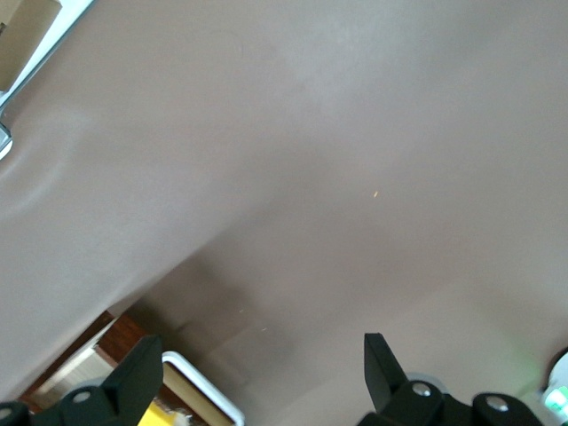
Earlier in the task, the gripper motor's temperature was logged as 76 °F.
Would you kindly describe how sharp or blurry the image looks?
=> The image is somewhat soft, with little fine detail on the pale surface.
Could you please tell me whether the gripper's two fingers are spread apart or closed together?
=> Spread apart
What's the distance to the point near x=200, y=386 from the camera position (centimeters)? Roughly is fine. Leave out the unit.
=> 49
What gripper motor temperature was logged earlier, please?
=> 76 °F
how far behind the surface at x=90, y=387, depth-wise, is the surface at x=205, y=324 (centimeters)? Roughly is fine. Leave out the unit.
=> 53
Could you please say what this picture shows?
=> A pale, smooth surface fills most of the view, with black gripper parts along the bottom, brown and yellow items at the lower left, and a pale-edged tan object at the upper left.
